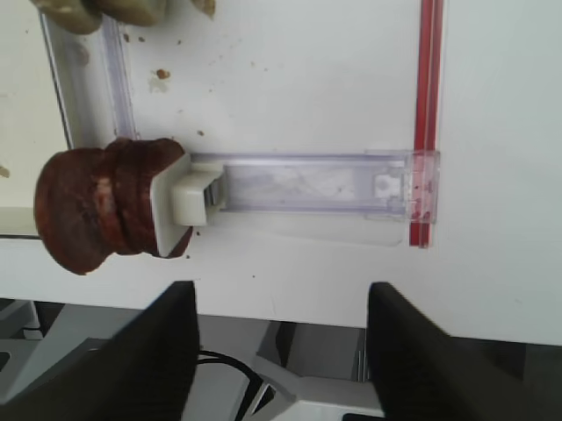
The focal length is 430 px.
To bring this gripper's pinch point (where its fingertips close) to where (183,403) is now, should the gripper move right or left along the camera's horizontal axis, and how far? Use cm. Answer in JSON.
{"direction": "left", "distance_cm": 2.5}

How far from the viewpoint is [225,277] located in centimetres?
26.7

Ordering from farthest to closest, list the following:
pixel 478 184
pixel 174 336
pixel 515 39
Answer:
1. pixel 478 184
2. pixel 515 39
3. pixel 174 336

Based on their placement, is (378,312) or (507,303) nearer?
(378,312)

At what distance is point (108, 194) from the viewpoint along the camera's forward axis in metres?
0.20

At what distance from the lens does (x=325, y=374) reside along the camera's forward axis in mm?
609

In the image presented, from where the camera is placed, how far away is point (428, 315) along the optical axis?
0.25 metres

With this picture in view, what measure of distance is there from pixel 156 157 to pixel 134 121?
0.05m

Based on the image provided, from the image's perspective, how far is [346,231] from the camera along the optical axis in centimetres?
24.2

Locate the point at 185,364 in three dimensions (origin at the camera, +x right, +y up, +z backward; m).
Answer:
(-0.024, -0.041, -0.107)

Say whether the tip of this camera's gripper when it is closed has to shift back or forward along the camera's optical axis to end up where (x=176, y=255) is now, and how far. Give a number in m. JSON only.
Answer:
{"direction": "forward", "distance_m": 0.103}

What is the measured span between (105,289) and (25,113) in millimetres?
121

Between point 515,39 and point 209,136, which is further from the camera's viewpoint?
point 209,136

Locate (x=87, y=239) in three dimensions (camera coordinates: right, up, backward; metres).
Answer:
(-0.092, -0.020, -0.202)

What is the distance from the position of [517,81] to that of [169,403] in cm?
19.8

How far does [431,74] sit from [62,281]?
26.3 centimetres

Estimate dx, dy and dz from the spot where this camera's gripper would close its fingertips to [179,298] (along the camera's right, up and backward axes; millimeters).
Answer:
(-25, 9, 16)

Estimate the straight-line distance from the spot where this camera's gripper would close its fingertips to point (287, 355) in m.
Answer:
0.49

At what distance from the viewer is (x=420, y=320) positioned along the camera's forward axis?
0.10 metres

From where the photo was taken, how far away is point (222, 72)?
225 millimetres

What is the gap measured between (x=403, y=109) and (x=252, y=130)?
0.08m

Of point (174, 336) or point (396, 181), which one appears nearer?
point (174, 336)

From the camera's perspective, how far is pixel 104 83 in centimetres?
23.9

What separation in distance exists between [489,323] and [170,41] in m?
0.23

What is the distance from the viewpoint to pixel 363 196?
23.2 cm

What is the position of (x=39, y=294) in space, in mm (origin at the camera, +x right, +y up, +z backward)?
(-170, -68, -300)

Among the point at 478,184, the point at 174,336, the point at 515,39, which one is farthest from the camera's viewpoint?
the point at 478,184
